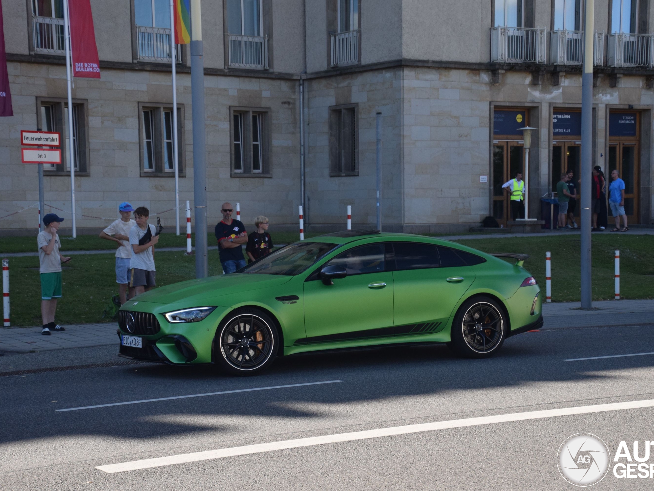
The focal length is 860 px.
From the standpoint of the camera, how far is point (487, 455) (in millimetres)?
5685

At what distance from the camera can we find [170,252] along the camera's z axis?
2064cm

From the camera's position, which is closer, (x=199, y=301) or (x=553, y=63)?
(x=199, y=301)

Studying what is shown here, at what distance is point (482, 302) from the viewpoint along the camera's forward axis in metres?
10.1

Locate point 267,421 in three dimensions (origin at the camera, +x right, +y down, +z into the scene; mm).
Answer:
(-469, 1375, 6717)

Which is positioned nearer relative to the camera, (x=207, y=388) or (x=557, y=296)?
(x=207, y=388)

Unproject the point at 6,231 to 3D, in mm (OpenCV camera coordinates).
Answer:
(-9794, -430, 26157)

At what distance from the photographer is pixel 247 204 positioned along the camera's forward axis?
30.0 metres

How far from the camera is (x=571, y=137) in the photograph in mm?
30635

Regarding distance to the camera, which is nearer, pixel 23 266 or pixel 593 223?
pixel 23 266

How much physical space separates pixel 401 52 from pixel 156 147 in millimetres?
8830

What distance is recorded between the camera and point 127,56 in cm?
2791

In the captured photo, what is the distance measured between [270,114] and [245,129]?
1066 millimetres

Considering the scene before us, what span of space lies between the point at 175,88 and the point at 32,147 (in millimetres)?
11057

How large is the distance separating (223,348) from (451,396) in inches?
94.7

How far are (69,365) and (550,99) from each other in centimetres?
2335

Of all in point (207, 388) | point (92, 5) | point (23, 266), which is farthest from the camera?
point (92, 5)

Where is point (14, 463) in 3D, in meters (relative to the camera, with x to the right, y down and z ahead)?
(-2.04, 1.42, 5.59)

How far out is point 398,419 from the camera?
22.2ft

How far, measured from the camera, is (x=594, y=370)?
9021 mm

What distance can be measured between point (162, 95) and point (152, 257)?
17.2m

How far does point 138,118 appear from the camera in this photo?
1114 inches

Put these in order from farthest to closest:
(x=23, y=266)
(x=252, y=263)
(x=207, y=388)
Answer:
(x=23, y=266)
(x=252, y=263)
(x=207, y=388)
